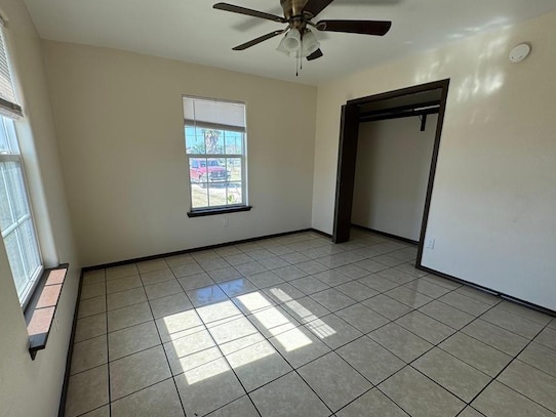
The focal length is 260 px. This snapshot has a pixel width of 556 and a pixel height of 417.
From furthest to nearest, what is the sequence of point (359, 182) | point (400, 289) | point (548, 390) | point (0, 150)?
point (359, 182) → point (400, 289) → point (548, 390) → point (0, 150)

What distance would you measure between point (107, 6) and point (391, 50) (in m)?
2.65

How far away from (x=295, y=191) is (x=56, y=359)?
364 centimetres

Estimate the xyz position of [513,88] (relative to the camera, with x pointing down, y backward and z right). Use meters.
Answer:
(-1.02, -2.44, 2.02)

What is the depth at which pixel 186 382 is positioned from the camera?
152 centimetres

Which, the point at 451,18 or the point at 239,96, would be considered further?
the point at 239,96

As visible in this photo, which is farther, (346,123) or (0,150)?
(346,123)

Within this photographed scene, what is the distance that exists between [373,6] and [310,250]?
2794 mm

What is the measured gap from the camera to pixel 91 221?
9.28ft

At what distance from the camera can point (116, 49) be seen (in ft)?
8.94

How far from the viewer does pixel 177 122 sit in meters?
3.18

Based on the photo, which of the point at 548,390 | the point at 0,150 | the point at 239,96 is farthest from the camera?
the point at 239,96

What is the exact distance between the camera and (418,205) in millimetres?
4244

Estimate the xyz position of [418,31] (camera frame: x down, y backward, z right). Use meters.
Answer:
(-1.57, -2.49, 1.23)

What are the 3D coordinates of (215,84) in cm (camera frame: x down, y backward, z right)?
(-157, -338, -81)

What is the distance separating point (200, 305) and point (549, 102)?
3367 millimetres

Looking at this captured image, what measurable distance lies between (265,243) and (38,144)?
9.70 feet

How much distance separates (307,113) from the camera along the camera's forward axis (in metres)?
4.29

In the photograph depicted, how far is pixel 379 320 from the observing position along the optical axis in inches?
87.9

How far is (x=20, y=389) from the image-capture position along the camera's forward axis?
834mm

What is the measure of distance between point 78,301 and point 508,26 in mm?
4504

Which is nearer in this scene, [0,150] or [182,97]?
[0,150]

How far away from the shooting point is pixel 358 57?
3.11m
